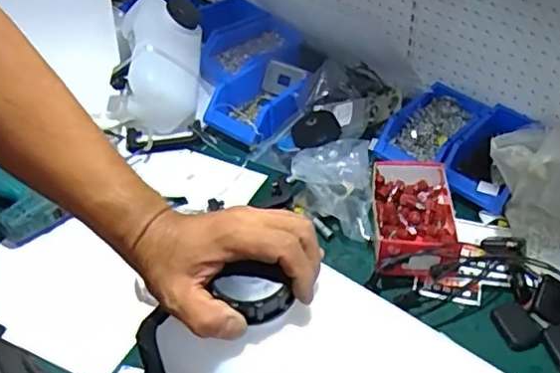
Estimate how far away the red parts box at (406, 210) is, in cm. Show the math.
Edges: (416, 161), (416, 276)
Real size ≈ 16.6 cm
Apparent size = 276 - 161 = 115 px
Focal length ≈ 600 px
Depth = focal length * real size / apparent size = 600 * 16.6 / 115 = 86.6 cm
